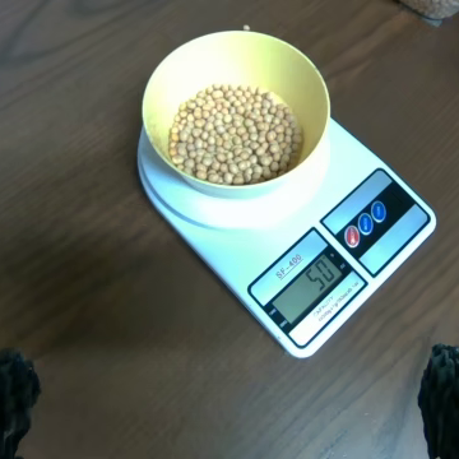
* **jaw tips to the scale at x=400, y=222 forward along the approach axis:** 204 mm
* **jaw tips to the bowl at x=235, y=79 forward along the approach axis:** 258 mm
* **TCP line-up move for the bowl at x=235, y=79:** right by 3 mm; up by 37 mm
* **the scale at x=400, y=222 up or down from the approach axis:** down
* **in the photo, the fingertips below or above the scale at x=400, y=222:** below
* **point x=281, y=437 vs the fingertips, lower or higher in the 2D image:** lower
